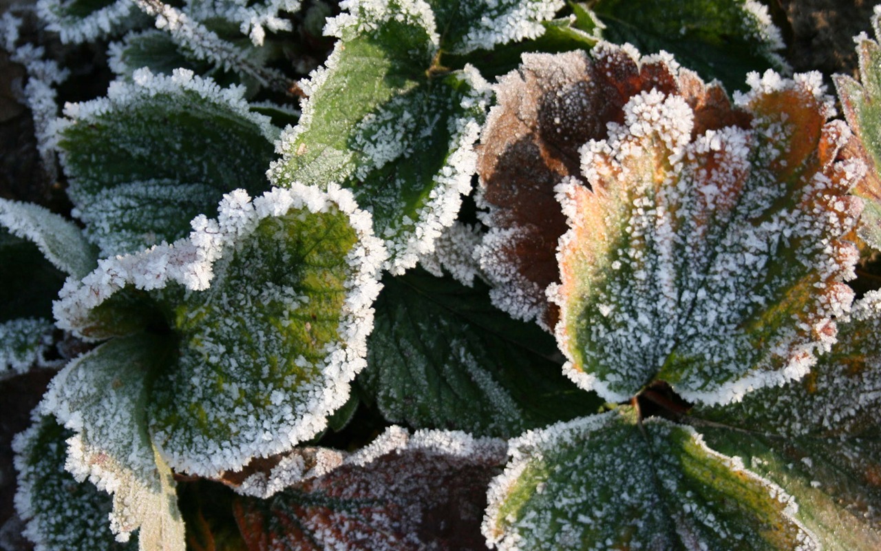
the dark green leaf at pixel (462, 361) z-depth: 19.5 cm
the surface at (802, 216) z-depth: 16.9 cm
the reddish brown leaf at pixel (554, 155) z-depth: 17.8 cm
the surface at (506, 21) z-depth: 17.9 cm
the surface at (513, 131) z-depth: 17.6 cm
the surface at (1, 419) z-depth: 21.0 cm
